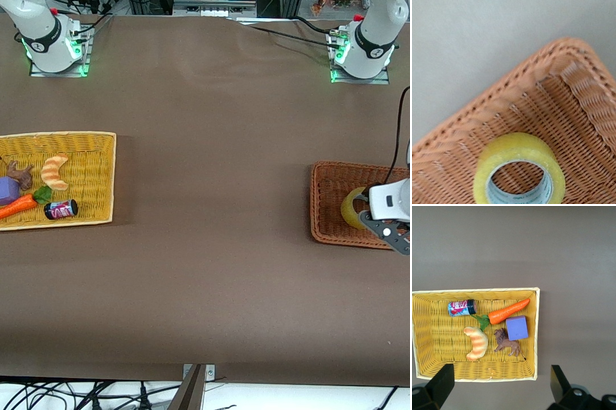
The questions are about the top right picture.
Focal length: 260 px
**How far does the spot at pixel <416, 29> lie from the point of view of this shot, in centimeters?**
31.2 centimeters

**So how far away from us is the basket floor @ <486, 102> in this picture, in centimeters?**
27.6 centimeters

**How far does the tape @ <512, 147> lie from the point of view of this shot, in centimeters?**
29.4 centimeters

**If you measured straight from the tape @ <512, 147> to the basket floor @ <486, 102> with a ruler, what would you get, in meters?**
0.062 meters

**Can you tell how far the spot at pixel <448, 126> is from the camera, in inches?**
11.0 inches

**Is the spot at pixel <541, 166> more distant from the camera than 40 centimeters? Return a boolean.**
false

